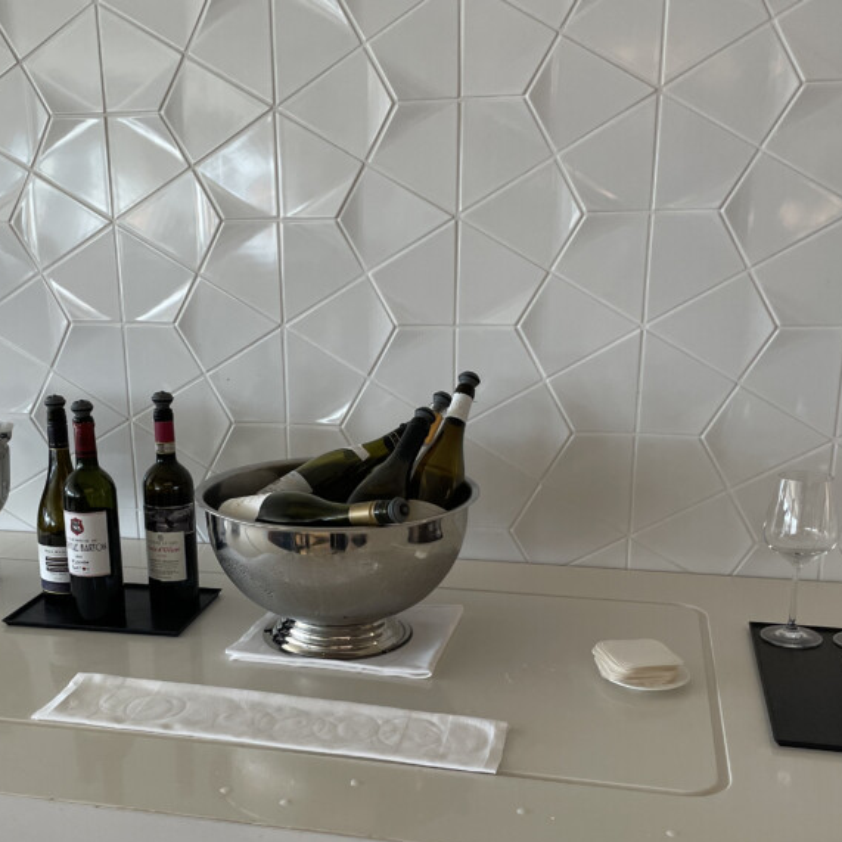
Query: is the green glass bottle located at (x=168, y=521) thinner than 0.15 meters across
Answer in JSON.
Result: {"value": true}
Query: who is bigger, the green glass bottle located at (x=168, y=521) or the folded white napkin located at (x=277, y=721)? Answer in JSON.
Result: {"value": "folded white napkin"}
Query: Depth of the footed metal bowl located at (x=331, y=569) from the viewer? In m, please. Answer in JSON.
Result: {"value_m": 1.84}
